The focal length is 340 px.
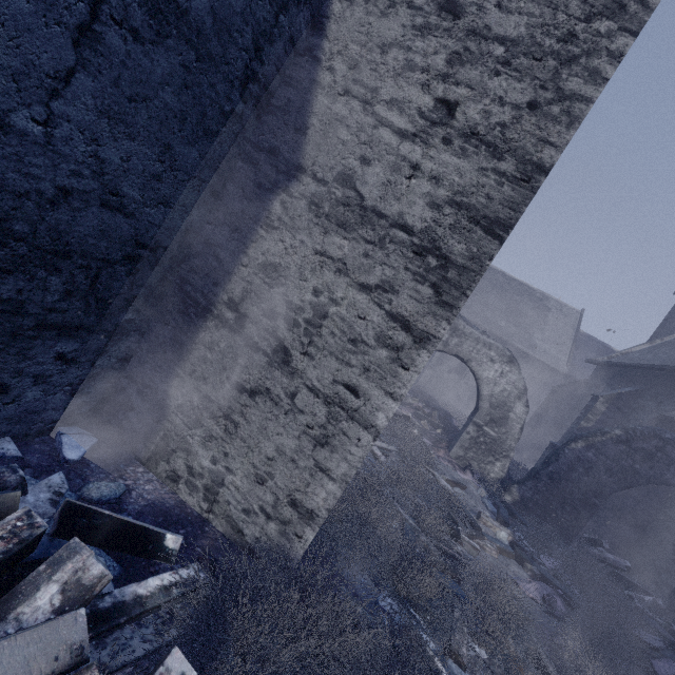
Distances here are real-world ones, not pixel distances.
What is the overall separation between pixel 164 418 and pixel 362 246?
100 inches

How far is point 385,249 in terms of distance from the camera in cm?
292

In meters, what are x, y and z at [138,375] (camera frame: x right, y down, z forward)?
(-2.02, 0.39, 3.43)

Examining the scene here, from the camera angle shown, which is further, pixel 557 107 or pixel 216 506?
pixel 216 506

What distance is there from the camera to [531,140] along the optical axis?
8.84 feet

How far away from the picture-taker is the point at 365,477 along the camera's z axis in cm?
532

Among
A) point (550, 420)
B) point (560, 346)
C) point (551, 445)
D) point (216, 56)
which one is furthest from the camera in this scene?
point (560, 346)

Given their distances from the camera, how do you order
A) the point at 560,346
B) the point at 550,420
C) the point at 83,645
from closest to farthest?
the point at 83,645 → the point at 550,420 → the point at 560,346

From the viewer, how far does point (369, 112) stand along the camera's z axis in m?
2.99

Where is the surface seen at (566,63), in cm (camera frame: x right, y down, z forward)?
(180, -215, 265)

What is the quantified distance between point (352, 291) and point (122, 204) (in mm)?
1884

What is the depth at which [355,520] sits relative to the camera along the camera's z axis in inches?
159

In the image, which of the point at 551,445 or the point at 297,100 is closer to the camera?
the point at 297,100

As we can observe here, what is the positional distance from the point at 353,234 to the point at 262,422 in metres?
1.90

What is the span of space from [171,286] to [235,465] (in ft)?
6.12

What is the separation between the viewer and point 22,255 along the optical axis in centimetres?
214

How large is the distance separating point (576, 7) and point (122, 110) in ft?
11.4

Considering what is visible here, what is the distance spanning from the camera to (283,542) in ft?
9.98

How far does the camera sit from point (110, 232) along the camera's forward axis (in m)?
2.54

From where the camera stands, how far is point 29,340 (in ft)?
8.06

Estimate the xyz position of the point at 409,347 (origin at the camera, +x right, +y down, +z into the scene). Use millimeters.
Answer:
(610, 85, 2852)

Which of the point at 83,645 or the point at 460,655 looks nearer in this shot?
the point at 83,645

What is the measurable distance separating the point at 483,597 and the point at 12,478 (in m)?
4.78
